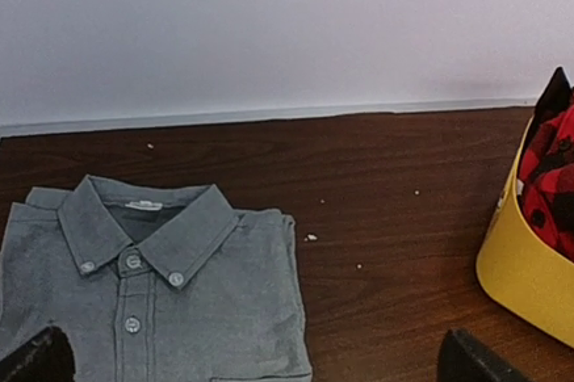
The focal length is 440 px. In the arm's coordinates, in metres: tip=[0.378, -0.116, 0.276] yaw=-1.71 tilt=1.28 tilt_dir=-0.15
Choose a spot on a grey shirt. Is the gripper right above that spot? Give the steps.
Grey shirt: at (170, 289)
Spot straight below the gripper: below the picture
Offset right in the picture ≈ -0.058 m
Offset up in the picture ≈ 0.135 m
Picture right, in the arm's axes = (cos(yaw), sin(yaw)) = (cos(-1.71), sin(-1.71)) = (-0.139, -0.990)
Picture up, in the arm's axes = (-sin(yaw), cos(yaw)) = (0.990, -0.139)
Move = offset right × picture right + offset up × picture up = -0.058 × (-0.139, -0.990) + 0.135 × (0.990, -0.139) = (0.142, 0.039) m
Target = tip + move = (0.378, -0.116) + (0.142, 0.039) = (0.520, -0.077) m
Distance to move = √(0.142² + 0.039²) = 0.147 m
Lined up (within 0.02 m)? 0.147 ≥ 0.02, so no
